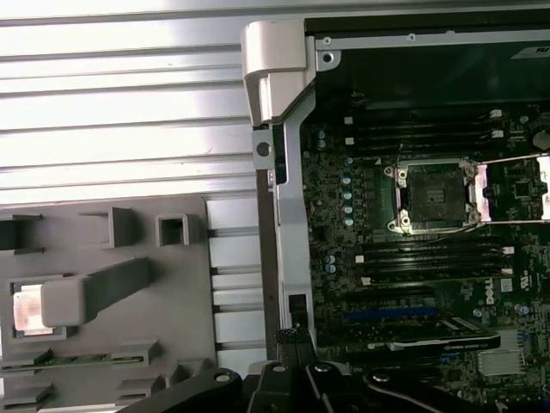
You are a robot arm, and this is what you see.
Input: Calculate the distance from point (170, 343) to point (266, 111). In cm, please.
Output: 26.7 centimetres.
Input: Tell which is farther away: point (266, 111) or point (450, 312).
Output: Point (450, 312).
Input: So which is further, point (248, 227) or point (209, 389)?
Output: Point (248, 227).
Input: Can you tell how far point (388, 321) is from the camera, in cm?
Output: 31.6 centimetres.
Input: distance from camera to point (21, 202), in cm?
Output: 36.0 centimetres.
Input: If I'm looking through this camera, how far away is point (170, 343), in cm?
Output: 35.1 centimetres.
Input: Between point (21, 202) and point (388, 321), what's the distance, in cm?
Output: 39.4 centimetres.
Input: Not the pixel distance, the real one: how far is point (248, 227) from point (209, 389), in cm?
Output: 26.8 centimetres.
